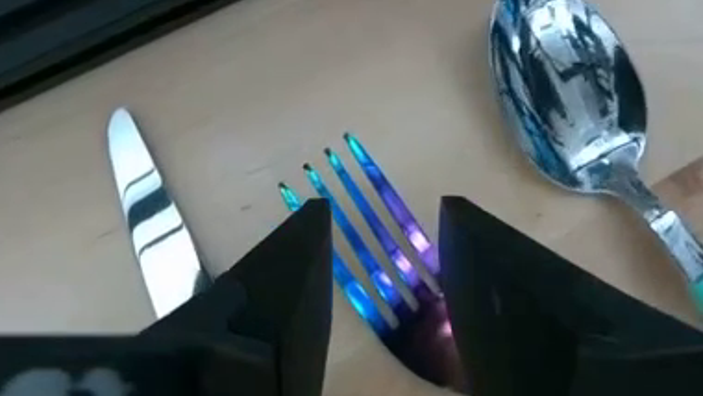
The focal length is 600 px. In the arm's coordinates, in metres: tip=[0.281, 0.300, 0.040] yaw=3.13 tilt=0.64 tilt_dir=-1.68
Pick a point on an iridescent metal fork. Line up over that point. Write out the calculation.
Iridescent metal fork: pixel (385, 241)
Going straight down, the gripper lands at: (365, 244)
Offset right in the image ≈ 0.005 m
Offset up in the image ≈ 0.001 m
Image right, in the arm's axes = (cos(yaw), sin(yaw)) = (cos(3.13), sin(3.13)) = (-1.000, 0.012)
Image up, in the arm's axes = (-sin(yaw), cos(yaw)) = (-0.012, -1.000)
Move = offset right × image right + offset up × image up = 0.005 × (-1.000, 0.012) + 0.001 × (-0.012, -1.000) = (-0.005, -0.001) m
Goal = tip + move = (0.281, 0.300) + (-0.005, -0.001) = (0.276, 0.299) m
Length of the move = √((-0.005)² + (-0.001)²) = 0.005 m
Already lined up (within 0.02 m)? 0.005 < 0.02, so yes
